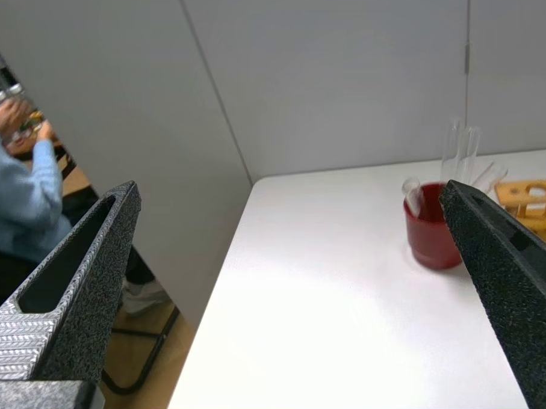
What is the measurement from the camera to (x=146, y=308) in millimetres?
1947

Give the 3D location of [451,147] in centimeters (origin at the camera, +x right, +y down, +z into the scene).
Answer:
(30.4, -9.7, 66.9)

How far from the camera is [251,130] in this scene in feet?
2.445

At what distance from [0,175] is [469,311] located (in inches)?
46.13

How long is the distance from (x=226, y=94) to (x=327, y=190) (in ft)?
0.832

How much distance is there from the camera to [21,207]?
111.7 cm

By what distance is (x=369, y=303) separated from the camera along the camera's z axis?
51.3 cm

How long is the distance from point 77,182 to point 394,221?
1.602 m

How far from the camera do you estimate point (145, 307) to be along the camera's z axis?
1.938 meters

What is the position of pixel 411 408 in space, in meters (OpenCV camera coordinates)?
(0.142, 0.210, 0.401)

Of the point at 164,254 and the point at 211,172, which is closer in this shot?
the point at 211,172

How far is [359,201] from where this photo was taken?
665 mm

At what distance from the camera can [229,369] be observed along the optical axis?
1.628 feet

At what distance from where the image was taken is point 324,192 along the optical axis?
0.712 meters

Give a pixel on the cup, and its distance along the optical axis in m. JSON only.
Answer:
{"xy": [426, 244], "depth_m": 0.494}

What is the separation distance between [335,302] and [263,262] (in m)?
0.144

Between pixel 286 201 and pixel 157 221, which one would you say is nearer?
pixel 286 201

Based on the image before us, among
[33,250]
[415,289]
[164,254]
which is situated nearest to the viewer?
[415,289]
